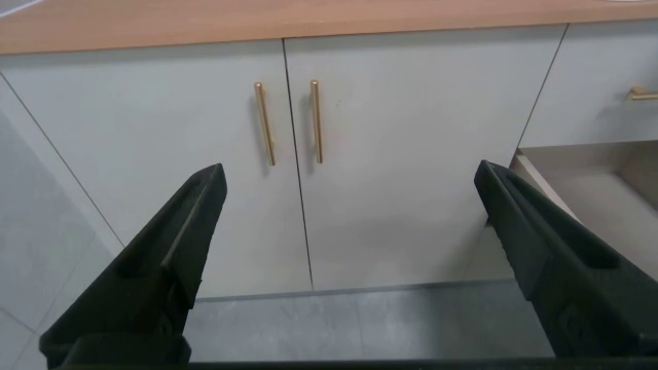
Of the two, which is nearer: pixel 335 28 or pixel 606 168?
pixel 335 28

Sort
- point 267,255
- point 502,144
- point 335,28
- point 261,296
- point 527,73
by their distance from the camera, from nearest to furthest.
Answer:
point 335,28, point 527,73, point 502,144, point 267,255, point 261,296

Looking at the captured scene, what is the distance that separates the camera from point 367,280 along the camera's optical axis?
2.790 feet

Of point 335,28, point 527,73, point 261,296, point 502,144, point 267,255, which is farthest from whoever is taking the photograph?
point 261,296

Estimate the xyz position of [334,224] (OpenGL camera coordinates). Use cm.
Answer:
(1.4, -7.2, -69.5)

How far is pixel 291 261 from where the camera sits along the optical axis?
768 millimetres

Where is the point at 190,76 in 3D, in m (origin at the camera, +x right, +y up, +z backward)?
(-0.190, 0.157, -0.456)

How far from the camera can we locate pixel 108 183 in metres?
0.572

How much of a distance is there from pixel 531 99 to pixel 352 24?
32.5 cm

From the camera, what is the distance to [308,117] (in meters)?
0.518

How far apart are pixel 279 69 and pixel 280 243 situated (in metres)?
0.386

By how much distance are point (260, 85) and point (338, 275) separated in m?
0.528

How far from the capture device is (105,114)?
48.5 centimetres

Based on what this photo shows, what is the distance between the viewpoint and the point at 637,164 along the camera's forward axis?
0.728m

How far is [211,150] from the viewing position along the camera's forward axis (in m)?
0.543

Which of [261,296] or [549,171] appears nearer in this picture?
[549,171]

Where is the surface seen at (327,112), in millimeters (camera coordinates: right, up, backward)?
(-1, 120, -515)

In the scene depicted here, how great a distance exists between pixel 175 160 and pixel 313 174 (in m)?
0.234

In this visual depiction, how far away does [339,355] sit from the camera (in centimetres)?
84.8

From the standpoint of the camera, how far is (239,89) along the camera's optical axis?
476 mm

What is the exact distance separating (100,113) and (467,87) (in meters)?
0.552

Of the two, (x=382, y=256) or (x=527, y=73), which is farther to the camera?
(x=382, y=256)

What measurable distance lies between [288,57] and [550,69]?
1.296 ft
